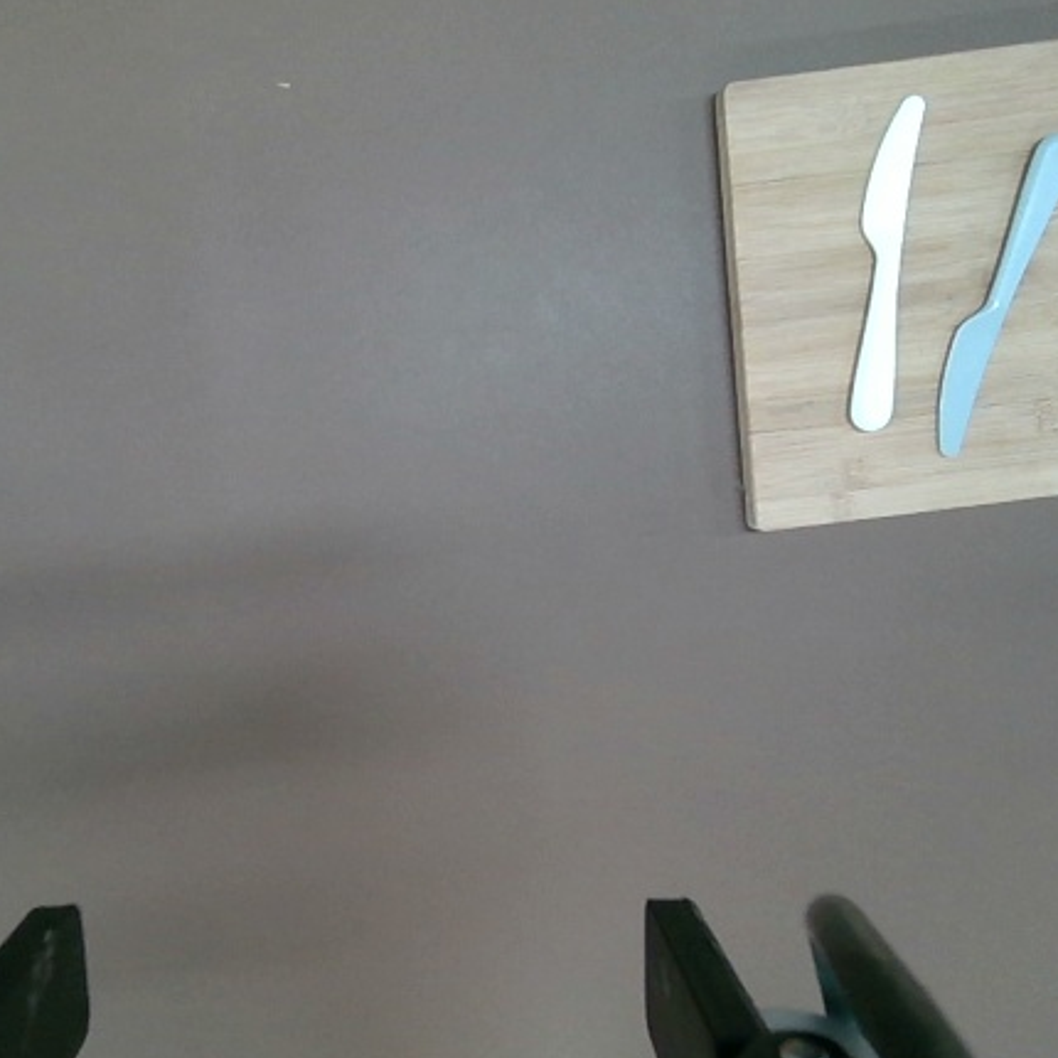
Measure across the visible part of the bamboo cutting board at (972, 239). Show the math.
Actual span ≈ 23.8 cm
Endpoints: (950, 55), (1004, 500)
Apparent span = √((1004 - 950)² + (500 - 55)²) = 448 px
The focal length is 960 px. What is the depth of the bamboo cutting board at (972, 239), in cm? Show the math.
Distance from the camera = focal length × actual span / apparent span = 960 × 23.8 / 448 = 51.0 cm
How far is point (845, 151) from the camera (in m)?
0.498
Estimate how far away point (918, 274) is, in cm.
50.9
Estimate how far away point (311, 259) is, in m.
0.516
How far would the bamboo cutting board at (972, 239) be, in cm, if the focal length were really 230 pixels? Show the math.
Distance from the camera = focal length × actual span / apparent span = 230 × 23.8 / 448 = 12.2 cm
